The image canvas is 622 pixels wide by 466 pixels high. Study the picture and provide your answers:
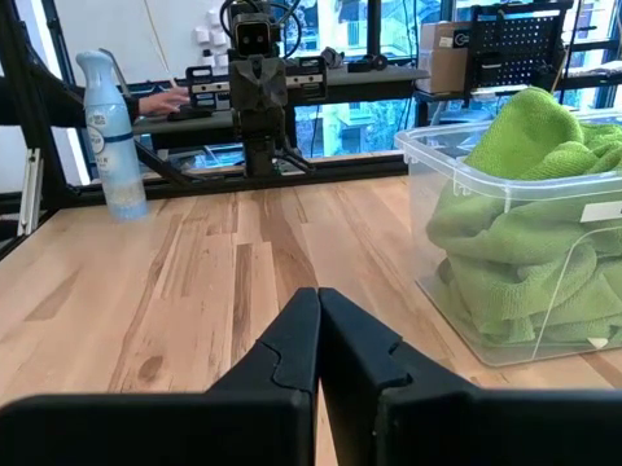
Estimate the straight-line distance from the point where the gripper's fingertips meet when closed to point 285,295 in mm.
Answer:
323

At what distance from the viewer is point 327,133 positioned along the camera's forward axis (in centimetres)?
345.8

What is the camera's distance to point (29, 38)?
0.615 meters

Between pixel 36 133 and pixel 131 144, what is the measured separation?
18.3 centimetres

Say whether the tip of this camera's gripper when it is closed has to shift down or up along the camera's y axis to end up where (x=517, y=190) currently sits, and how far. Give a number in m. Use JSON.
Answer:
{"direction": "up", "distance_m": 0.043}

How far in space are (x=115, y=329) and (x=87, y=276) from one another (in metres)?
0.135

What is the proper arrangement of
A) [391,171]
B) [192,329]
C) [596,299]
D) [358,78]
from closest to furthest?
1. [596,299]
2. [192,329]
3. [391,171]
4. [358,78]

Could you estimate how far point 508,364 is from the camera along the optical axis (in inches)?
12.88

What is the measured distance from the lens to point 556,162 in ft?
0.978

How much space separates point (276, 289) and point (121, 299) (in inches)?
6.54

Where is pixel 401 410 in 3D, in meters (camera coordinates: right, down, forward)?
(0.011, 0.023, 0.054)

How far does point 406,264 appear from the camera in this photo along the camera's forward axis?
0.478 metres

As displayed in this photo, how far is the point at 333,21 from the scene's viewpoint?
3405 millimetres

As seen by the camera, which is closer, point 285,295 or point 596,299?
point 596,299

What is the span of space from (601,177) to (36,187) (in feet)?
2.403

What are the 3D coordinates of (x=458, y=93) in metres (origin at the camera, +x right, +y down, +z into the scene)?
(0.834, -0.794, 2.450)

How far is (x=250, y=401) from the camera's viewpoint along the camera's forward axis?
0.114ft

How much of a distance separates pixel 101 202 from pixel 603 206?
2.369ft

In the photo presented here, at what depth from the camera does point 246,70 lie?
1.701ft

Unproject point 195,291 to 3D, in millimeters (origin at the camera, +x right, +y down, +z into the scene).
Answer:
(-124, 63, 441)

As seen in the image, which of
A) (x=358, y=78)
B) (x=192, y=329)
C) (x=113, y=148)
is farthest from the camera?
(x=358, y=78)

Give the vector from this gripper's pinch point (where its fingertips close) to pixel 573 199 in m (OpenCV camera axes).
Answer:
(0.153, -0.039, 0.151)

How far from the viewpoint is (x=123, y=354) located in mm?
352

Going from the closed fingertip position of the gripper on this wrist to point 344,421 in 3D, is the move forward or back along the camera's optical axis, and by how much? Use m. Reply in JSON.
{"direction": "back", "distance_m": 0.031}

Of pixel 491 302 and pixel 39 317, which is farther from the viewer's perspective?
pixel 39 317

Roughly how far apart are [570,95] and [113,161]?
317.4 centimetres
